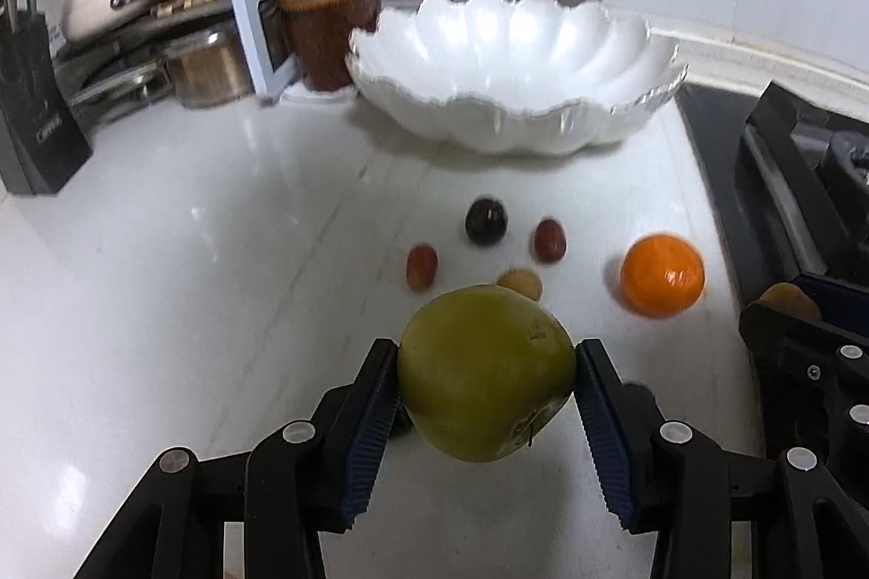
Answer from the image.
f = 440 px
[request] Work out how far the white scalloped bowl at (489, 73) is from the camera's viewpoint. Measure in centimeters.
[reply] 41.6 cm.
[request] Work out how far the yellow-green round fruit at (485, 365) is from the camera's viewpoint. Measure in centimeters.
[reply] 9.6 cm.
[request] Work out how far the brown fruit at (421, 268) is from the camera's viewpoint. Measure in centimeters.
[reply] 23.4 cm.
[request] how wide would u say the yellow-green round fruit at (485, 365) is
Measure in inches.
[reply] 1.7 in.
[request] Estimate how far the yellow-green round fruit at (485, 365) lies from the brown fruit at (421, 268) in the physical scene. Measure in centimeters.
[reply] 14.3 cm.
